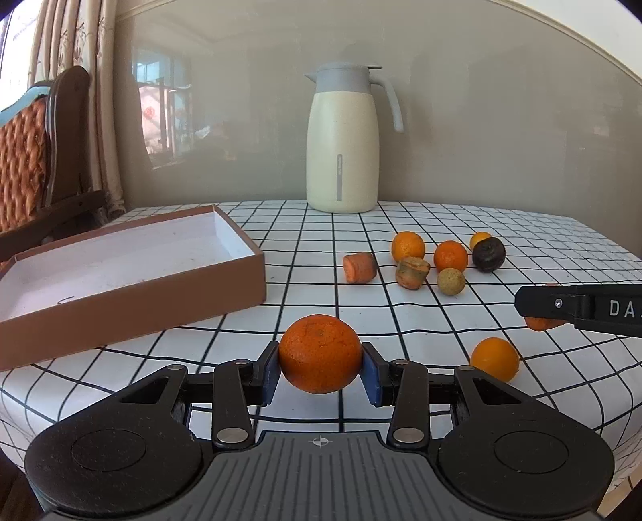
Q: how far is the surface at 442,45 from the surface at 102,289 in real life
A: 29.5 inches.
Q: how far is the surface at 493,229 from the surface at 466,321 in real life
A: 12.3 inches.
Q: how far is the surface at 212,227 from the surface at 268,243 in real life
A: 3.5 inches.
Q: Of the surface at 493,229 and the surface at 466,321, which one is farther from the camera?
A: The surface at 493,229.
Q: What's the distance from my viewpoint to the surface at 442,45?
A: 18.4 inches.
Q: the depth at the surface at 555,166?
A: 22.1 inches.
